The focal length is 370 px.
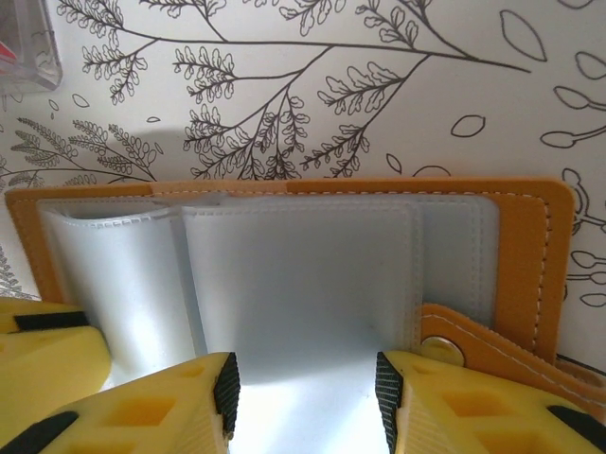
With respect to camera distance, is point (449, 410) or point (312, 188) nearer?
point (449, 410)

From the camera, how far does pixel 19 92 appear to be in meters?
0.124

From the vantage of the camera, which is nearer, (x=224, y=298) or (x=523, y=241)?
(x=523, y=241)

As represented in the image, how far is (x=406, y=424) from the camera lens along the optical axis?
72mm

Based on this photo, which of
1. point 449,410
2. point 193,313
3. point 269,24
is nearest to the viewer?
point 449,410

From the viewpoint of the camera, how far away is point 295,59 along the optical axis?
8.3 cm

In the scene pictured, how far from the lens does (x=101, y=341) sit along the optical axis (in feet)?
0.370

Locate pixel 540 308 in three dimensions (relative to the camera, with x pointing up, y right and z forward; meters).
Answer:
(-0.017, 0.048, 0.076)

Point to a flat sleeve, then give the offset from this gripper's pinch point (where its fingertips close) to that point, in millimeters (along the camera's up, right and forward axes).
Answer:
(303, 274), offset (24, -2, -6)

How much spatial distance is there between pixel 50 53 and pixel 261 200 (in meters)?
0.085

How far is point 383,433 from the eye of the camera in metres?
0.098

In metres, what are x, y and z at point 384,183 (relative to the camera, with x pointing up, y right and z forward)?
(0.009, 0.017, 0.079)

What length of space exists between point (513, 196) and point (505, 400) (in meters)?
0.037

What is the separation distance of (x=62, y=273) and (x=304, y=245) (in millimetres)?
90

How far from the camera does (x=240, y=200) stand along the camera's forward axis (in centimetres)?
8.9

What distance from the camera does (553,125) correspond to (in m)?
0.067

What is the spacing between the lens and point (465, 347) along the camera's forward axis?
7.8 centimetres
